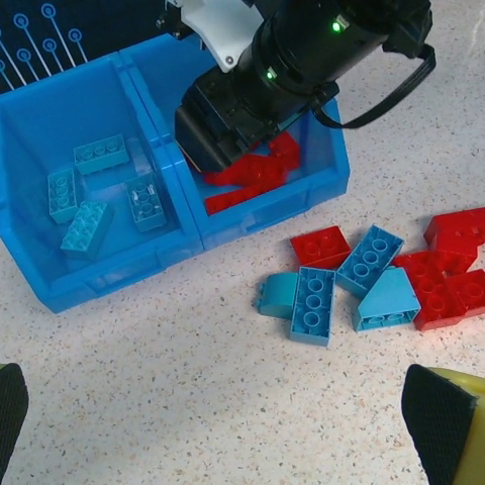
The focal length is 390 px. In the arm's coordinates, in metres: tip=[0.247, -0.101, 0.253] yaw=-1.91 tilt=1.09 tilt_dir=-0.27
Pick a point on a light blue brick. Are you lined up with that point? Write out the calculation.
Light blue brick: pixel (103, 154)
Going straight down, the gripper lands at: (258, 475)
Offset right in the picture ≈ -0.166 m
Offset up in the picture ≈ 0.336 m
Picture right, in the arm's axes = (cos(yaw), sin(yaw)) = (cos(-1.91), sin(-1.91)) = (-0.333, -0.943)
Picture up, in the arm's axes = (-sin(yaw), cos(yaw)) = (0.943, -0.333)
Move = offset right × picture right + offset up × picture up = -0.166 × (-0.333, -0.943) + 0.336 × (0.943, -0.333) = (0.372, 0.045) m
Goal = tip + move = (0.247, -0.101) + (0.372, 0.045) = (0.619, -0.056) m
Distance to move = √(0.372² + 0.045²) = 0.375 m
Lined up (within 0.02 m)? 0.375 ≥ 0.02, so no
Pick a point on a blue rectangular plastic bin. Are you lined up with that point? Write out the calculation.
Blue rectangular plastic bin: pixel (164, 65)
Going straight down, the gripper lands at: (258, 475)
Offset right in the picture ≈ -0.081 m
Offset up in the picture ≈ 0.405 m
Picture right, in the arm's axes = (cos(yaw), sin(yaw)) = (cos(-1.91), sin(-1.91)) = (-0.333, -0.943)
Picture up, in the arm's axes = (-sin(yaw), cos(yaw)) = (0.943, -0.333)
Move = offset right × picture right + offset up × picture up = -0.081 × (-0.333, -0.943) + 0.405 × (0.943, -0.333) = (0.409, -0.058) m
Goal = tip + move = (0.247, -0.101) + (0.409, -0.058) = (0.656, -0.159) m
Distance to move = √(0.409² + (-0.058)²) = 0.413 m
Lined up (within 0.02 m)? 0.413 ≥ 0.02, so no
